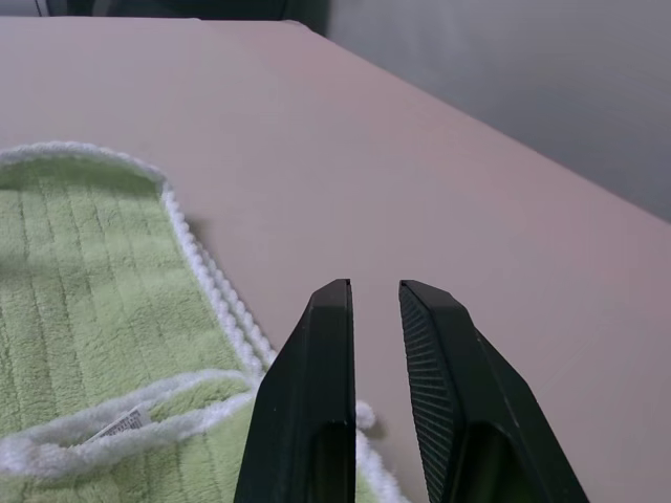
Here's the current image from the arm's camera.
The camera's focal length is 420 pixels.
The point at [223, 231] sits 0.252 metres from the camera.
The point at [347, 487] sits 0.060 metres from the camera.
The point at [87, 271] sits 0.192 metres from the camera.
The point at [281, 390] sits 0.064 metres from the camera.
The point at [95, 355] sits 0.161 metres from the camera.
